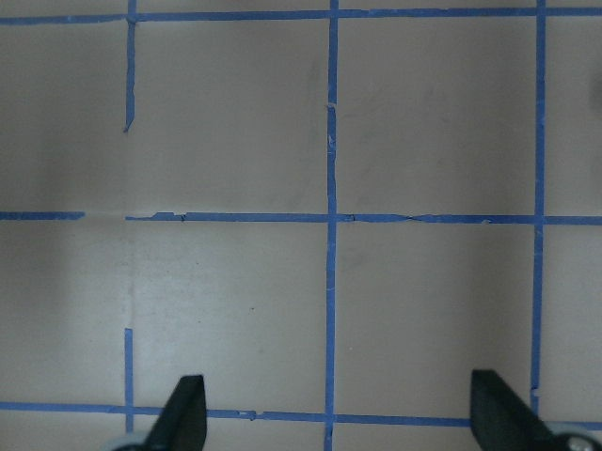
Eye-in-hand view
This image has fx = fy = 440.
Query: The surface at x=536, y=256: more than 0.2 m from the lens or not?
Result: Yes.
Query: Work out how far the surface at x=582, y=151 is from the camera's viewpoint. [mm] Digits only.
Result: 498
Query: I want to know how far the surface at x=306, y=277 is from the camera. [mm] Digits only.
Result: 523
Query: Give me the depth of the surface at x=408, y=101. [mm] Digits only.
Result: 510
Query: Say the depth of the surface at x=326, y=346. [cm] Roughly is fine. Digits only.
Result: 52
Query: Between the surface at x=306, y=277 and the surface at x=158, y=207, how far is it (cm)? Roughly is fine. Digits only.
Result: 20
